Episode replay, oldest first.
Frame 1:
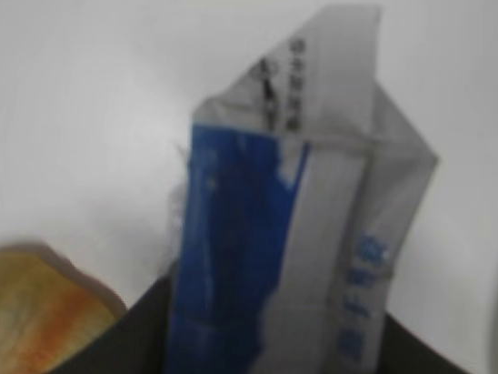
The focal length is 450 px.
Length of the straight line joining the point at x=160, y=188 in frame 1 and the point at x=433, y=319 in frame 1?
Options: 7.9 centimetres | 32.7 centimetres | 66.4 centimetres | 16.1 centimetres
16.1 centimetres
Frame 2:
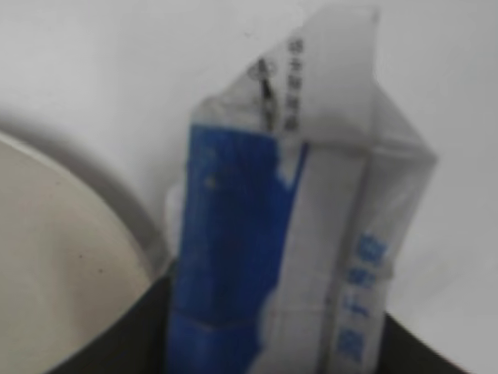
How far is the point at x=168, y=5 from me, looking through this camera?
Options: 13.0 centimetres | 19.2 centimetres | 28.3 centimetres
19.2 centimetres
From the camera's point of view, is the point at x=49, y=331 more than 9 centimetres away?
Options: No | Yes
Yes
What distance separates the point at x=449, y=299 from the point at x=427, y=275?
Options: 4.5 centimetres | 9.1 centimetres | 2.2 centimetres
2.2 centimetres
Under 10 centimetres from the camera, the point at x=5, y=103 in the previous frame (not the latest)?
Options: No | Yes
No
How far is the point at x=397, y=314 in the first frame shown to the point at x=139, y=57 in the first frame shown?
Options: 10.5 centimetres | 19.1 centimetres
19.1 centimetres
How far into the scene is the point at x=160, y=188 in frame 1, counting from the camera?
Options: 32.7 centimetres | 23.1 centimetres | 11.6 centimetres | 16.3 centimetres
23.1 centimetres
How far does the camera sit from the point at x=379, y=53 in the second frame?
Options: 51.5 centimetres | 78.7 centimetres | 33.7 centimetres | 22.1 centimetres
22.1 centimetres
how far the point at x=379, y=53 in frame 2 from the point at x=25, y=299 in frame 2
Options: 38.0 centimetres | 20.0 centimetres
20.0 centimetres
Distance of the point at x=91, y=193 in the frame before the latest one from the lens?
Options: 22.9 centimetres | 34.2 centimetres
22.9 centimetres
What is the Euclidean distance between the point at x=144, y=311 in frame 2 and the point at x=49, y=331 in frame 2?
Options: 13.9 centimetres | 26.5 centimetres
13.9 centimetres
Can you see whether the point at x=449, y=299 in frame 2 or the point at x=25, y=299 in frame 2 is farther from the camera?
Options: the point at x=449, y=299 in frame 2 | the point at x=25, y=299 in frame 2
the point at x=449, y=299 in frame 2
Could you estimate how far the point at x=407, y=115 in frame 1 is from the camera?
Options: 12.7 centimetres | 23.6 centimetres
23.6 centimetres
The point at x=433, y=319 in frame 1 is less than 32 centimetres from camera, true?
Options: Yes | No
Yes
